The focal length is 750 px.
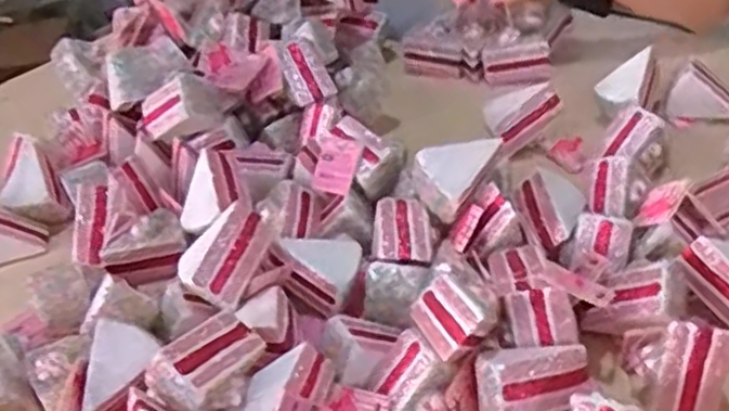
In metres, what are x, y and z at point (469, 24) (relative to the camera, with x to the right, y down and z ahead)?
(0.160, -0.273, 1.166)

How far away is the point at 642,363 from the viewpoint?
2.036 ft

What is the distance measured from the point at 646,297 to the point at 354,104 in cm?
48.9

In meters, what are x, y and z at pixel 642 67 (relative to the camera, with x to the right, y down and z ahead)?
(0.365, -0.179, 0.993)

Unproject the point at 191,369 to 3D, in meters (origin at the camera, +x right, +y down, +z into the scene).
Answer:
(-0.138, 0.130, 0.595)

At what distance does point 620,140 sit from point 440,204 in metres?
0.28

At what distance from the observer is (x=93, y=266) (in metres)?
0.84

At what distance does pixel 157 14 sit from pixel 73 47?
5.87 inches

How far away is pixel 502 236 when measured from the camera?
743 millimetres

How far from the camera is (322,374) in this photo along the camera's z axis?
25.06 inches

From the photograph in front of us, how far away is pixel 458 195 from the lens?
2.521ft

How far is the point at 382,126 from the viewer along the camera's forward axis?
1.06 meters

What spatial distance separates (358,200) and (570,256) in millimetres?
236

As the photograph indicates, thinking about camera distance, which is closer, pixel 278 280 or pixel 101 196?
pixel 278 280

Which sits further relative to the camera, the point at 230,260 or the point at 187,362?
the point at 230,260

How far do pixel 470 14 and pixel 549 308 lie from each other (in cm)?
64.7

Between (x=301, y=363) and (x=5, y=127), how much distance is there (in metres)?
0.86

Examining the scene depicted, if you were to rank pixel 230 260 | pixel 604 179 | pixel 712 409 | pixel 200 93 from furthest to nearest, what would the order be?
pixel 200 93 → pixel 604 179 → pixel 230 260 → pixel 712 409

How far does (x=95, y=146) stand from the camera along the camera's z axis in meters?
1.05

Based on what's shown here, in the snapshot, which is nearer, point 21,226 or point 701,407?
point 701,407

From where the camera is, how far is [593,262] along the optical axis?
0.70 m

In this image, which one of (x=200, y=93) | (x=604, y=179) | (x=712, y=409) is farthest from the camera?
(x=200, y=93)

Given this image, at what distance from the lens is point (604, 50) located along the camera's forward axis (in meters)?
1.23
